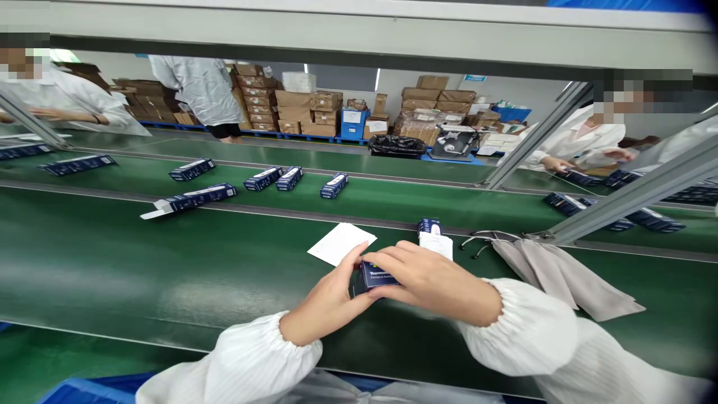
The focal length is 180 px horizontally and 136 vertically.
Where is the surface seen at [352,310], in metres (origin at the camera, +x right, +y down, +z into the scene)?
(-0.003, 0.170, 0.212)

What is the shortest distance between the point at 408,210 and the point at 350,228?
26.9cm

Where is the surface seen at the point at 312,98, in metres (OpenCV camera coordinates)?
(-0.672, -2.230, 2.822)

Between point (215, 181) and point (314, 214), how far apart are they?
48.9 centimetres

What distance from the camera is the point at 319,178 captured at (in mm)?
739

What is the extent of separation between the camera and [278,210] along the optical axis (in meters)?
0.55

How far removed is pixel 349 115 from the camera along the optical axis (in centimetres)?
305.3

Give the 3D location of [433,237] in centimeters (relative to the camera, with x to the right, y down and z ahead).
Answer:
(19.0, 10.9, 42.5)

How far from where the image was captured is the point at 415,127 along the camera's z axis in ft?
10.35

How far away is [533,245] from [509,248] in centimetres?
4.7

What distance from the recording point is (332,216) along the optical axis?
0.54 metres

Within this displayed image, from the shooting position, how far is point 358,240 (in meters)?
0.47

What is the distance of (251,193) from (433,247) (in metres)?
0.63

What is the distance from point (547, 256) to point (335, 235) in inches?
19.50

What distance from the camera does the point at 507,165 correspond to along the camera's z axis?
687 millimetres

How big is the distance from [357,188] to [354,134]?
3047 millimetres

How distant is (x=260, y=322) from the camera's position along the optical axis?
21.3 centimetres

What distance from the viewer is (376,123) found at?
10.447 feet
